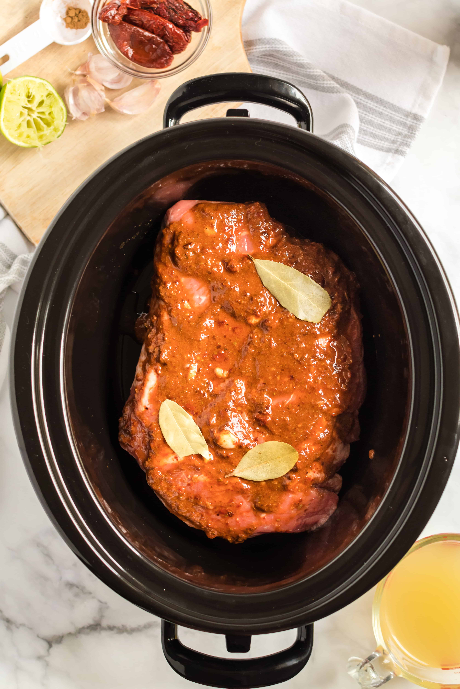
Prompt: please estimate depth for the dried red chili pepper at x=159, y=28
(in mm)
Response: 511 mm

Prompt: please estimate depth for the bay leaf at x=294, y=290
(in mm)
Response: 438 mm

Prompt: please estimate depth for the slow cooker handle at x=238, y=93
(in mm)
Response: 438 mm

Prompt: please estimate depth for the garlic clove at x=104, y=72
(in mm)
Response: 521 mm

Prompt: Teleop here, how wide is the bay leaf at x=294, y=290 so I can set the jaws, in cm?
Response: 2.4 cm

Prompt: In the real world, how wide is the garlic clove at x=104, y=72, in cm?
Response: 1.8 cm

